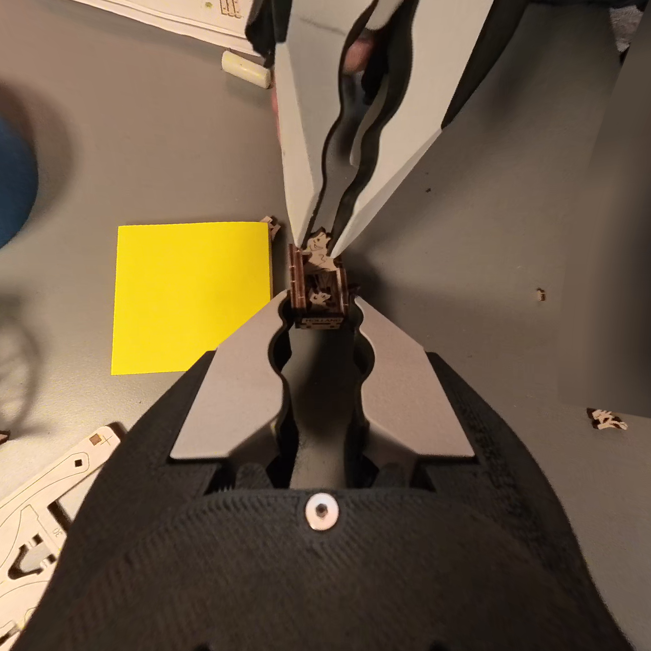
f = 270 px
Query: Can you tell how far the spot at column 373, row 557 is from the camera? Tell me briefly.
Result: Estimated at 4.5 centimeters.
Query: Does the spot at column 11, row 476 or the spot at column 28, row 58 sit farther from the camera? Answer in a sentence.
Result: The spot at column 28, row 58 is the more distant one.
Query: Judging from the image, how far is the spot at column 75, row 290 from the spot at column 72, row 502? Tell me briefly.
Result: ~10.3 centimeters
